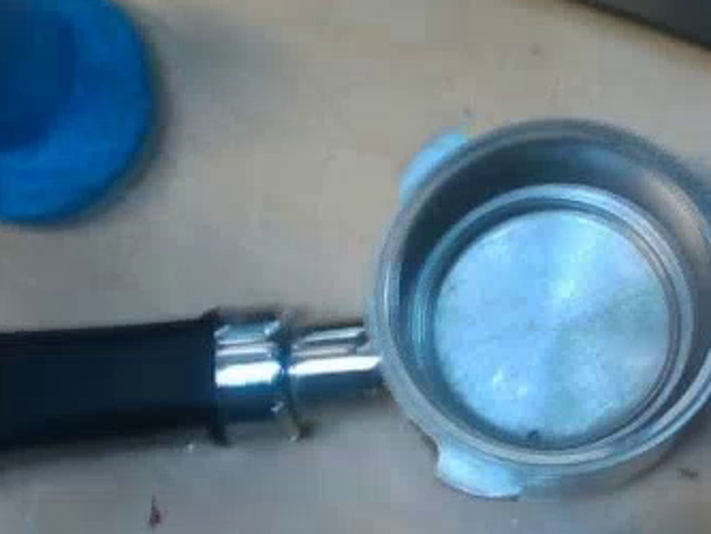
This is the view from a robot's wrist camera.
the surface at (635, 483) depth estimate:
235 millimetres
depth reading for the basket located at (562, 312):
226 millimetres
straight-line distance the basket located at (562, 312) to the surface at (564, 428):
20 millimetres
